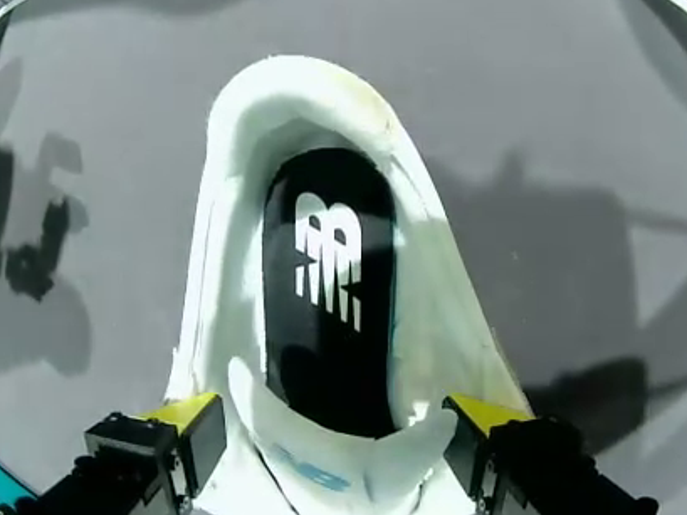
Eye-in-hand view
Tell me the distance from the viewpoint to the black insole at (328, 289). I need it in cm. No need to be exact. The camera is 15 cm from the black insole at (328, 289).
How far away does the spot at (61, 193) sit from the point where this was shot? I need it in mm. Close to 208 mm.
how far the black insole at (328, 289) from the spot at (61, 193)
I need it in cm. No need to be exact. Close to 23 cm.
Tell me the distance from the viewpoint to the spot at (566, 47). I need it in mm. I'd say 183 mm.
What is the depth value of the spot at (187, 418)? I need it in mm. It's about 79 mm away.
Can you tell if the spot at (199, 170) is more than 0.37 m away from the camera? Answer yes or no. no
